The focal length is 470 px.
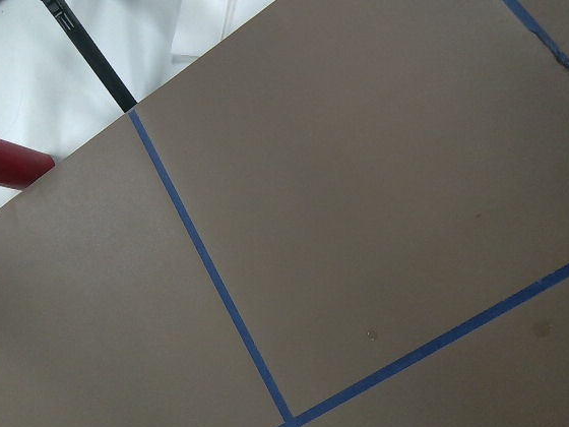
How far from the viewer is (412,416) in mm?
438

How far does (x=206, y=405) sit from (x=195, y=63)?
0.381m

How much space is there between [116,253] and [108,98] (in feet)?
0.911

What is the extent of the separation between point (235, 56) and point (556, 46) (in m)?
0.327

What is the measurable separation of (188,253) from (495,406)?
1.096 ft

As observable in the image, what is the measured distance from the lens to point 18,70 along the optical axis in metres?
0.765

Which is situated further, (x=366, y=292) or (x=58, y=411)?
(x=58, y=411)

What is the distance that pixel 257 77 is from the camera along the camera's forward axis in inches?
20.74

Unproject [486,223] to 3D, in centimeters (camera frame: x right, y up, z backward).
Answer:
(18.7, -0.9, -44.2)

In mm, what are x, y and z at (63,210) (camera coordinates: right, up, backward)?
(-272, 3, -578)

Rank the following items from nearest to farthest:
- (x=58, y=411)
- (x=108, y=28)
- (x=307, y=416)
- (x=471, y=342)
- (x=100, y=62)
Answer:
(x=471, y=342) < (x=307, y=416) < (x=58, y=411) < (x=100, y=62) < (x=108, y=28)

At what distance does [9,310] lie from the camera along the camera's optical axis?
582 millimetres

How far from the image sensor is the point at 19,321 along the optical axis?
57.5 centimetres

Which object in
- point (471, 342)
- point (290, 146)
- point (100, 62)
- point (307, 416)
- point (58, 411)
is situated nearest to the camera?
point (471, 342)

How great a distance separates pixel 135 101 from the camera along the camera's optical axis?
0.656 metres

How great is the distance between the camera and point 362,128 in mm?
486

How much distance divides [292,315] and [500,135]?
0.266 metres

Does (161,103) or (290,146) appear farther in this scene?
(161,103)

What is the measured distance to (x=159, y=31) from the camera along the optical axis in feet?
2.270

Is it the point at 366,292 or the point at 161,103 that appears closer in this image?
the point at 366,292

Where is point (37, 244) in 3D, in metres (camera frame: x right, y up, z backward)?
(-0.307, -0.038, -0.583)

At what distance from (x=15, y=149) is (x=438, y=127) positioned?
544 millimetres

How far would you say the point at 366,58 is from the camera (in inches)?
19.46
